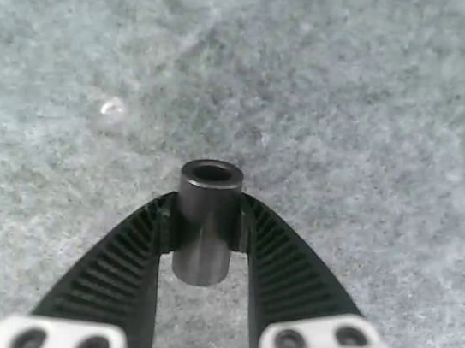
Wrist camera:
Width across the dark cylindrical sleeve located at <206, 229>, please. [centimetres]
1.8 centimetres

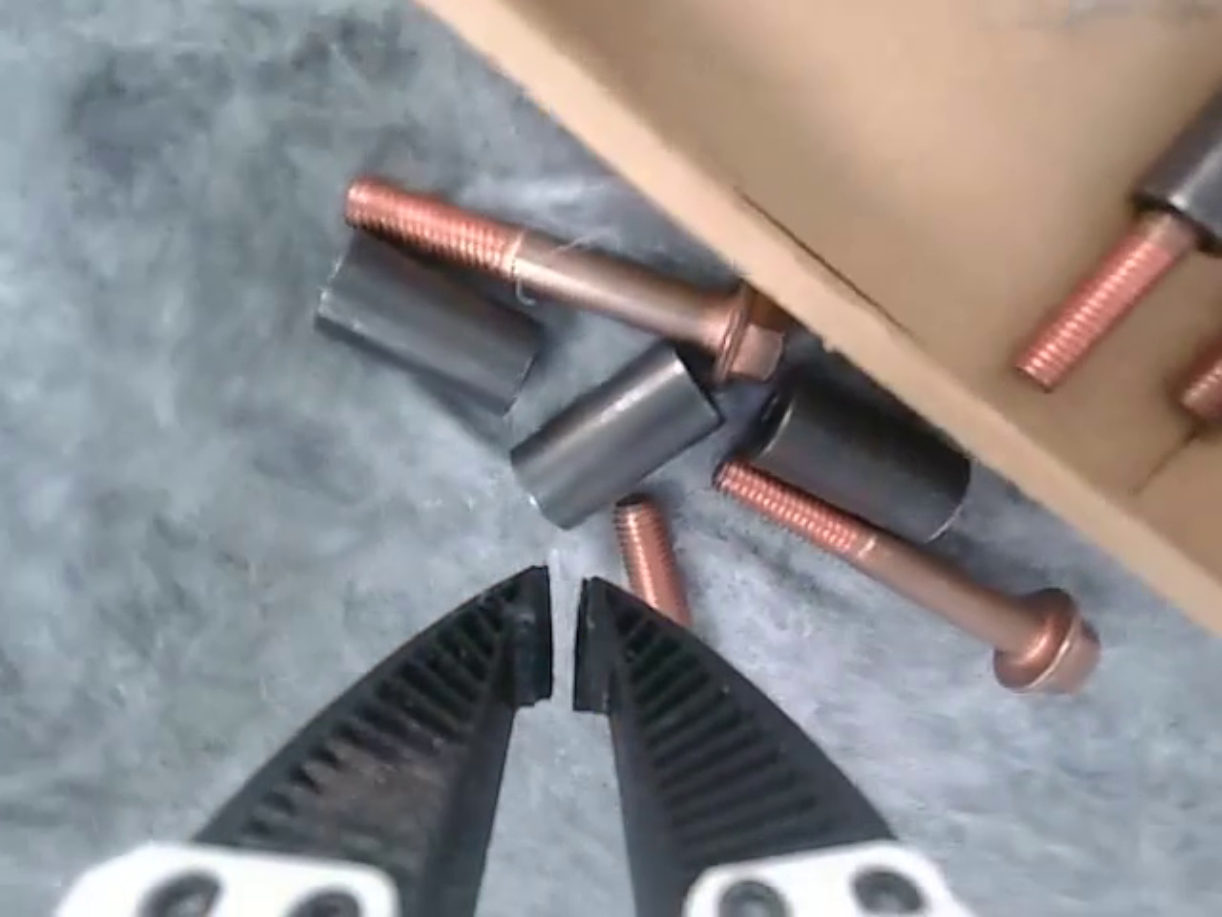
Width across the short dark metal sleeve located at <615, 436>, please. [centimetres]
1.7 centimetres

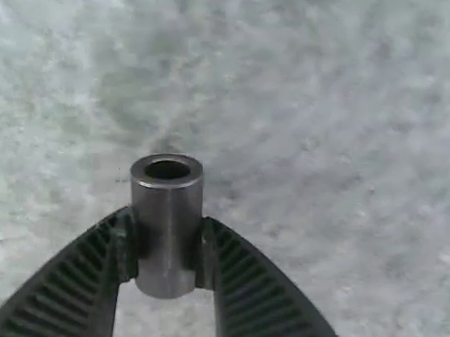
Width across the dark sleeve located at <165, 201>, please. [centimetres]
1.6 centimetres

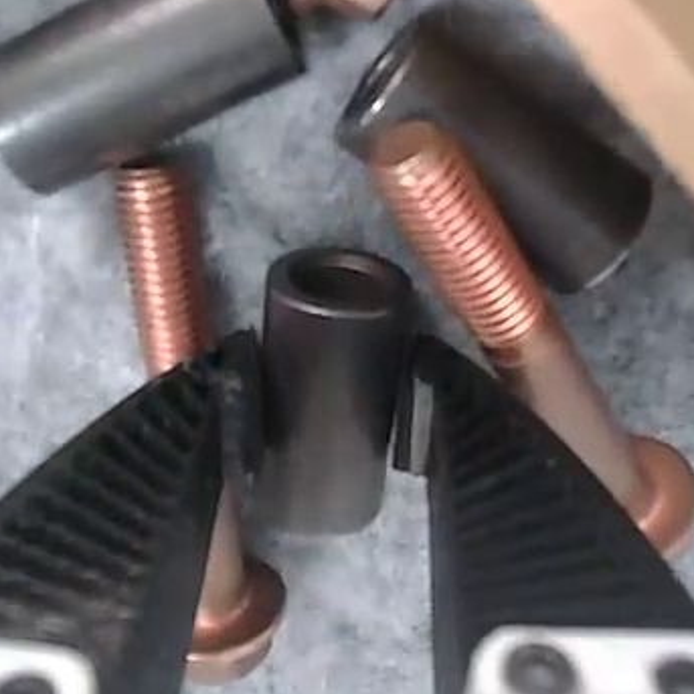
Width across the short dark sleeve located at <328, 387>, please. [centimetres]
1.6 centimetres

